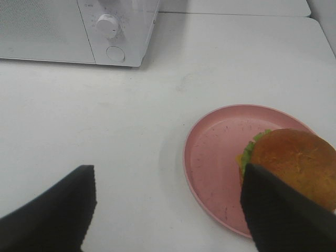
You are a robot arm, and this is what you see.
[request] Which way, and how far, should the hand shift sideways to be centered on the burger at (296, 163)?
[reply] Right by 5.5 inches.
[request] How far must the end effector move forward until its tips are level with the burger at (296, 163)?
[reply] 5.6 inches.
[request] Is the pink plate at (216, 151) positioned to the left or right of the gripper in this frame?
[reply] Right.
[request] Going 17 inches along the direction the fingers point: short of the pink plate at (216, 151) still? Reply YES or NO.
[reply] NO.
